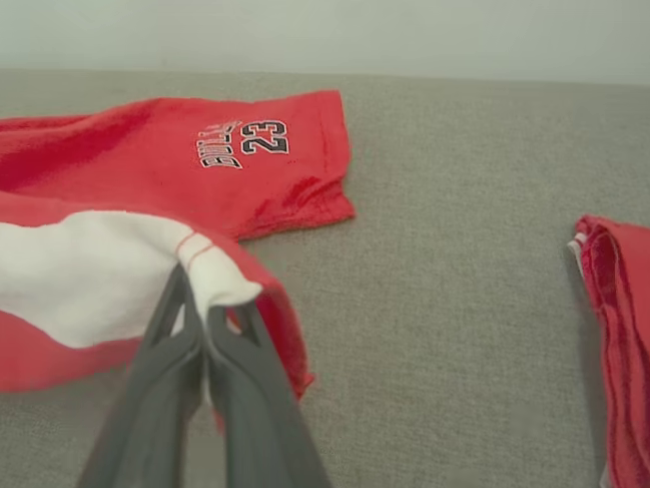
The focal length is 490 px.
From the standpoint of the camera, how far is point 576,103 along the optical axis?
445mm

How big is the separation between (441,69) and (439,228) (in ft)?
1.19

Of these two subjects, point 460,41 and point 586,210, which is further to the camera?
point 460,41

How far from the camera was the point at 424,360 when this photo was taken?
0.869ft

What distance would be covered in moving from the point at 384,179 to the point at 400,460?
0.616ft

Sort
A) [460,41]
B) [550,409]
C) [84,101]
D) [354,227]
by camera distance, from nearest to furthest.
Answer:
[550,409] → [354,227] → [84,101] → [460,41]

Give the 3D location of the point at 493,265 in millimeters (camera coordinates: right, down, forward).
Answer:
(95, 12, 308)

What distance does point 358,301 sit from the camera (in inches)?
11.23

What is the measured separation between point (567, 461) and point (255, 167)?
0.755ft

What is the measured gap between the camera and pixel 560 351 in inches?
10.80

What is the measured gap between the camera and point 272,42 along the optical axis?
61.5cm

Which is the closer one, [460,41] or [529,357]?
[529,357]

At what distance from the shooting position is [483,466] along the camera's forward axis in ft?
0.77

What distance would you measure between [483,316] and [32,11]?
26.45 inches

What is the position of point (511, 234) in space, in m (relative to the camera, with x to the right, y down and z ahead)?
(0.110, -0.005, 0.325)

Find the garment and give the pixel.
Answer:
[31, 261]

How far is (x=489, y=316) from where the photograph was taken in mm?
284

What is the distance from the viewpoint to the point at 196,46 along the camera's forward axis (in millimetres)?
624
